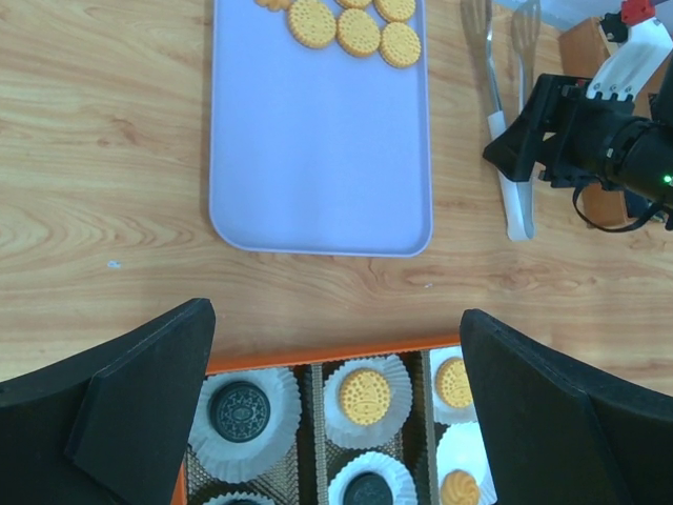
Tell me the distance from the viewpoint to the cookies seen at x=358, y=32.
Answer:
44.7 cm
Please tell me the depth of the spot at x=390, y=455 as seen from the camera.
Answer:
40.9 cm
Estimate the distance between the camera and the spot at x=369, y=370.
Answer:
40.6 cm
